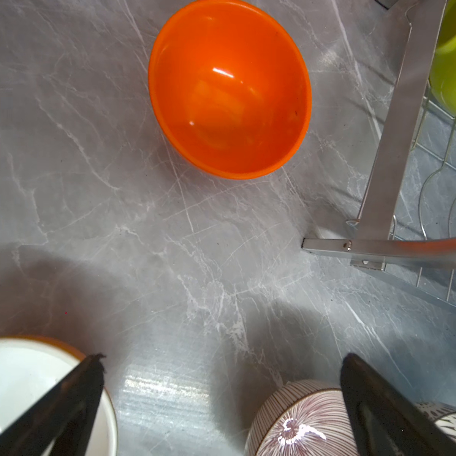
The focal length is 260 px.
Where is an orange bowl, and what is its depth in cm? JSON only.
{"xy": [228, 88], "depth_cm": 19.7}
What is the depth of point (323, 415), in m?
0.215
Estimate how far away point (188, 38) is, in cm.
16.7
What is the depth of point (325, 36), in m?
0.254
